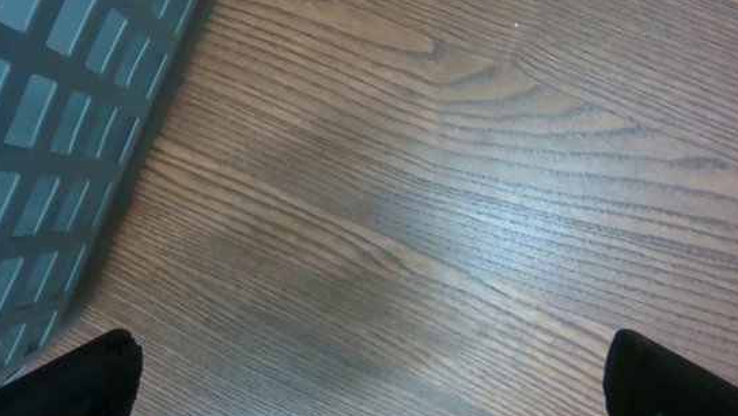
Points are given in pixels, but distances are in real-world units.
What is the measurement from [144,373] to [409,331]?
6.47 inches

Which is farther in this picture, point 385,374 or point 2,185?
point 385,374

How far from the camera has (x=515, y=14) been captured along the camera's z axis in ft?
0.878

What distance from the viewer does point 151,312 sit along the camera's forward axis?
27.0 cm

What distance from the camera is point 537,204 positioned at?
10.36 inches

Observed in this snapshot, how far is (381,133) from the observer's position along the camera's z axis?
0.879 ft

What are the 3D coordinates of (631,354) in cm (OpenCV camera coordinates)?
(4.9, 2.8, 8.4)

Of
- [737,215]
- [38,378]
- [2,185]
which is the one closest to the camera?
[38,378]

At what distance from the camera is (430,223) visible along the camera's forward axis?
0.265 m

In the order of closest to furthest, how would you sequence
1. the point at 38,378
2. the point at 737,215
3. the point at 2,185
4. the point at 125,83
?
the point at 38,378 < the point at 2,185 < the point at 125,83 < the point at 737,215

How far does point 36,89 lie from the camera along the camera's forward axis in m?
0.150

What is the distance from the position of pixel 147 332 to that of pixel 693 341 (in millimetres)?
325

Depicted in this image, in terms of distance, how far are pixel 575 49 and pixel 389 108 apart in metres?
0.118

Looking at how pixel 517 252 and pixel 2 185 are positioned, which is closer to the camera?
pixel 2 185

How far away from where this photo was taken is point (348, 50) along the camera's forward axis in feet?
0.887

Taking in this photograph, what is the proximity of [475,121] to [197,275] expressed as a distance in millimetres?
193

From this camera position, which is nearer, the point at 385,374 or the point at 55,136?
the point at 55,136

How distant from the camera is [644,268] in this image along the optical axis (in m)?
0.260

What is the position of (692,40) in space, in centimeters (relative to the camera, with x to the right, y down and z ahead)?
(19.5, -10.1, 26.3)

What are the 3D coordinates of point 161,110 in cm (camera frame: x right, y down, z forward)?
(-12.3, -5.8, 25.9)

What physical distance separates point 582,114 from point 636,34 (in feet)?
0.196

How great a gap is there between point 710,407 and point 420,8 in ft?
0.837

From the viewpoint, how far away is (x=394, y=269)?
0.870 ft
